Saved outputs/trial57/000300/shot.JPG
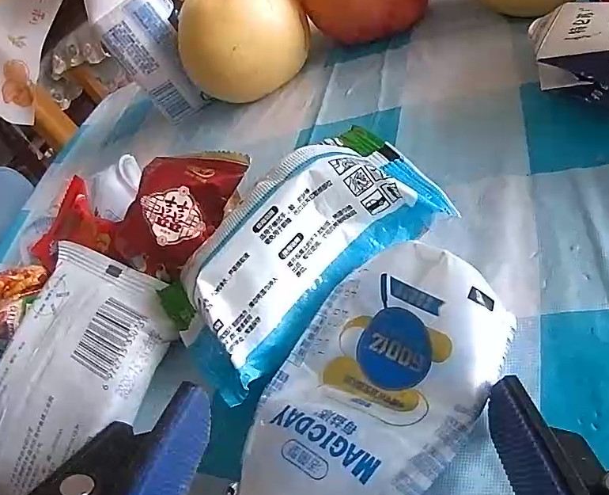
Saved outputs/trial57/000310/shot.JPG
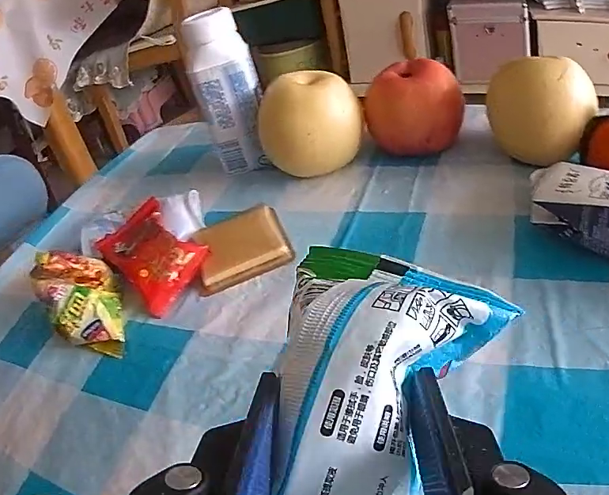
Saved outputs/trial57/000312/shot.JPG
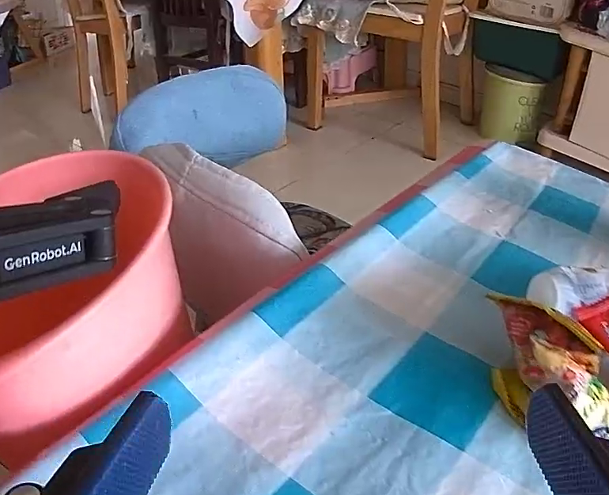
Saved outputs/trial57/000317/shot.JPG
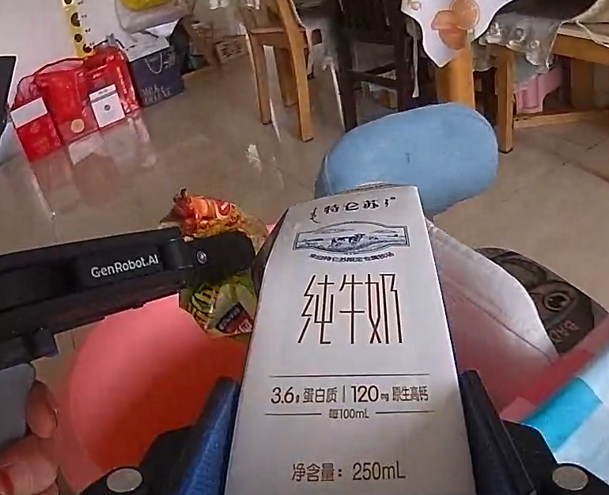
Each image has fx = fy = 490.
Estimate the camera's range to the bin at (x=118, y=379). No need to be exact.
29 centimeters
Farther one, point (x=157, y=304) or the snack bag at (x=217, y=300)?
Point (x=157, y=304)
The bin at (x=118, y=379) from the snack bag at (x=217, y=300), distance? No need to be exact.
14 centimeters
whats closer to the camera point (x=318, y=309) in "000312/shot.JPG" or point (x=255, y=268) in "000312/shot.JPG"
Point (x=318, y=309) in "000312/shot.JPG"
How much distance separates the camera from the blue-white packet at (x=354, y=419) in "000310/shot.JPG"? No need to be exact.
10 centimeters
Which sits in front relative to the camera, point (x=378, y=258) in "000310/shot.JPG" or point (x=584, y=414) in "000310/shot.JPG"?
Point (x=378, y=258) in "000310/shot.JPG"
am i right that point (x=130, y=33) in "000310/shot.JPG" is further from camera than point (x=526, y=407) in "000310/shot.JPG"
Yep
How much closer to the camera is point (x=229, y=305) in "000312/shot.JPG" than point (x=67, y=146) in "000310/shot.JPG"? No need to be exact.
99 centimeters
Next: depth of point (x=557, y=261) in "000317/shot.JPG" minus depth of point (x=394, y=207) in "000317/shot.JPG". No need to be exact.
82 centimeters
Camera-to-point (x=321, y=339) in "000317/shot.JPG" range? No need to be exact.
12 centimeters
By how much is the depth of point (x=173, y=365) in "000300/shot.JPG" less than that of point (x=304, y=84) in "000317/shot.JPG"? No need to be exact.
148 centimeters
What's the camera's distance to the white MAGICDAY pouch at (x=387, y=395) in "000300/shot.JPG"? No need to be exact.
12 centimeters
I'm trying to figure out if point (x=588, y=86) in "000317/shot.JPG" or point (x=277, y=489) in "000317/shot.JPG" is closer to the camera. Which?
Point (x=277, y=489) in "000317/shot.JPG"
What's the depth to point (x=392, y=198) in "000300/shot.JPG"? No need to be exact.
15 centimeters
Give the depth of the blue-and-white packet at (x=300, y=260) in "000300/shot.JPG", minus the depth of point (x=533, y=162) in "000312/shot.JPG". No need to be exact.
-28 centimeters
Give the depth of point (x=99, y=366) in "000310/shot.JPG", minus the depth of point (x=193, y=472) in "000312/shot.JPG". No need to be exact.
7 centimeters
